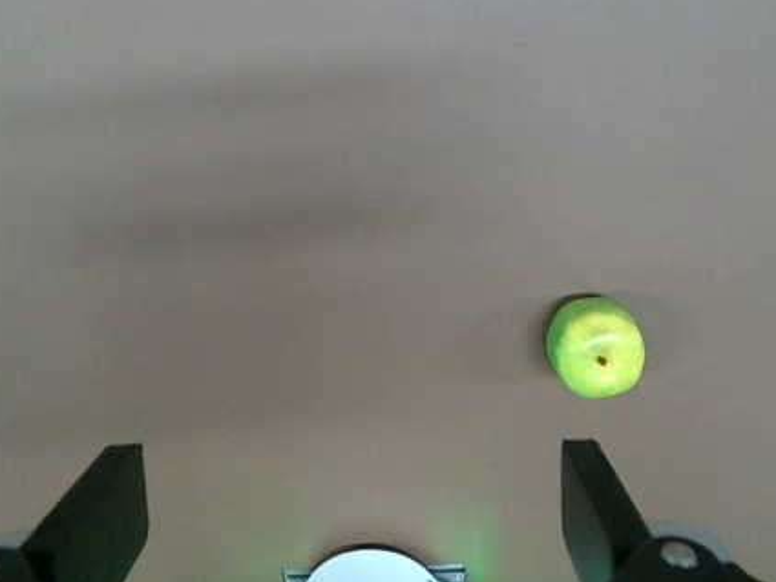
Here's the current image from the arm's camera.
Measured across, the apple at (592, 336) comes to 7.7 cm.
